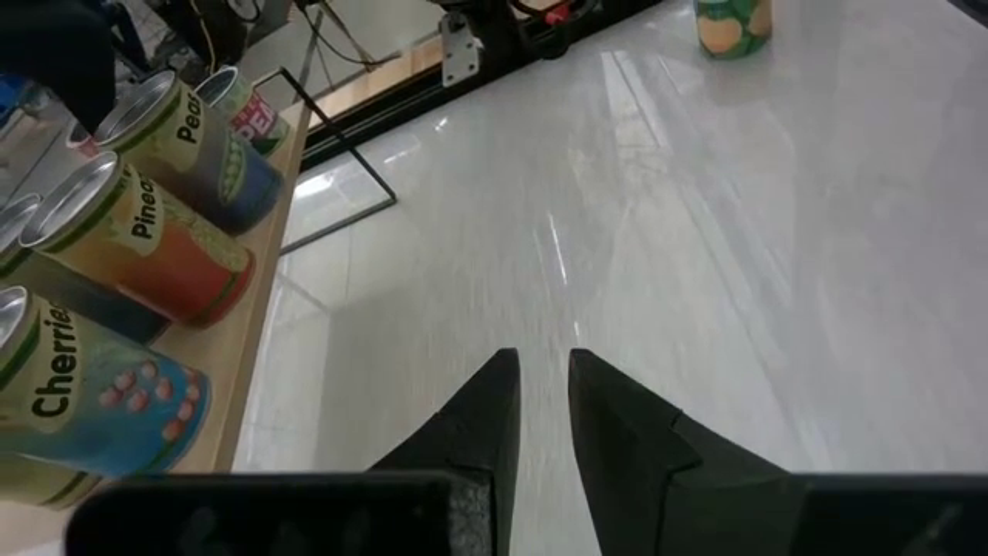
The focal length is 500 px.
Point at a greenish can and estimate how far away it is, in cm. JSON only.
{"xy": [735, 44], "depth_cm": 44.5}
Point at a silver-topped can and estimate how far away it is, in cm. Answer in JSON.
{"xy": [227, 93], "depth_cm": 37.7}
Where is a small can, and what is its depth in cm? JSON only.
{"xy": [111, 224], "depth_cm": 26.1}
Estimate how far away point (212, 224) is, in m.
0.320
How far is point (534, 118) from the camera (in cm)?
53.7
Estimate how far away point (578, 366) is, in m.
0.097
